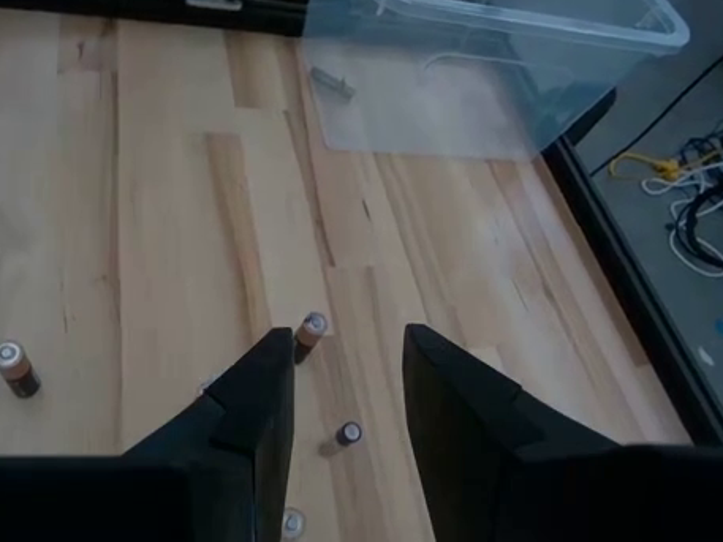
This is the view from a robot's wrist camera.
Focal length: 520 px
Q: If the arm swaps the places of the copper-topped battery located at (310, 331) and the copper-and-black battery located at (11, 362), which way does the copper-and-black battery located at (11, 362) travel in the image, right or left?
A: right
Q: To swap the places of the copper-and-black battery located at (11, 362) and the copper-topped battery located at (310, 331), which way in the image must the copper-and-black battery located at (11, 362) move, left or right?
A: right
